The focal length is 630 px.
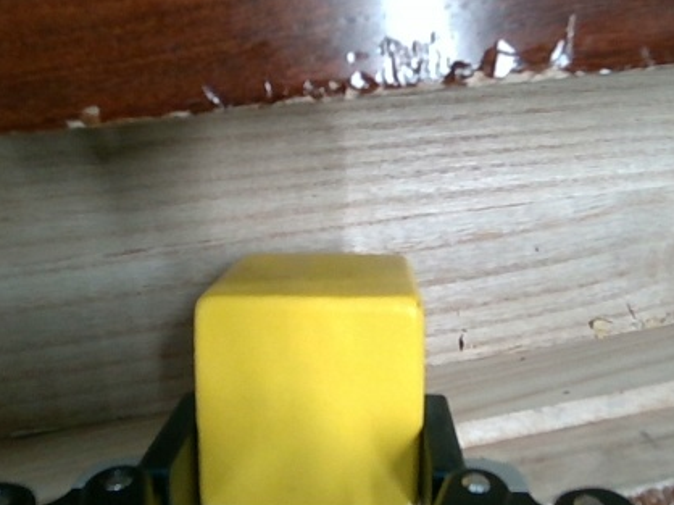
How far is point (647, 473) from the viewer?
17.4 cm

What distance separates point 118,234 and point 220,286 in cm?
7.2

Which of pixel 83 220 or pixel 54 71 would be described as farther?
pixel 83 220

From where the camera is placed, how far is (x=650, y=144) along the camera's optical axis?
0.224m

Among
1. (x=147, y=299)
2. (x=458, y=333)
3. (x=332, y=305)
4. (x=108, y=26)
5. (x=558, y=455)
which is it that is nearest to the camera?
(x=108, y=26)

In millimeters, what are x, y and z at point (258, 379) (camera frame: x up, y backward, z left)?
(-27, -135, 16)

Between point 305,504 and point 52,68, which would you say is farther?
point 305,504

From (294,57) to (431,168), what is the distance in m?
0.111

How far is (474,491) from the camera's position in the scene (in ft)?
0.380

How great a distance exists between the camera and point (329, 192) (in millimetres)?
208

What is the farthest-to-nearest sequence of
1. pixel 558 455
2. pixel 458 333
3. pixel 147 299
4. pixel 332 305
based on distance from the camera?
1. pixel 458 333
2. pixel 147 299
3. pixel 558 455
4. pixel 332 305

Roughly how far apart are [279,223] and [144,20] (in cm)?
10.8

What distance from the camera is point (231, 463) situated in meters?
0.138

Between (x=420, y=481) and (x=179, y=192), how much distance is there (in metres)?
0.114

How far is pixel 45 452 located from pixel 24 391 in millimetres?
21

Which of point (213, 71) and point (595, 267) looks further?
point (595, 267)

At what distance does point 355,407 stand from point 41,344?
0.119 m

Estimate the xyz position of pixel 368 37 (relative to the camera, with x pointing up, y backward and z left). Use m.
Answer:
(0.039, -0.110, -0.006)

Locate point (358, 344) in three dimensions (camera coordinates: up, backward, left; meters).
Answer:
(-0.019, -0.134, -0.005)

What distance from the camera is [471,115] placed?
0.212 meters

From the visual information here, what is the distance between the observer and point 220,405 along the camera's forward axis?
0.446 ft

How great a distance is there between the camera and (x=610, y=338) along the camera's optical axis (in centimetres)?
23.6

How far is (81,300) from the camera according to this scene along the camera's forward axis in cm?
20.2
